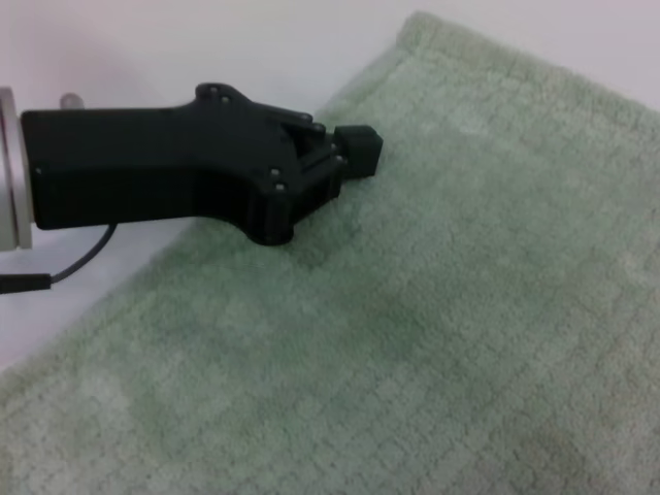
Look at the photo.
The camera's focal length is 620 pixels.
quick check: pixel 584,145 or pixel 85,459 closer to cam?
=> Pixel 85,459 is closer to the camera.
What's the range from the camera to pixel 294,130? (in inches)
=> About 10.3 inches.
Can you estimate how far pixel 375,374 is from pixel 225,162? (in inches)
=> About 3.9 inches.
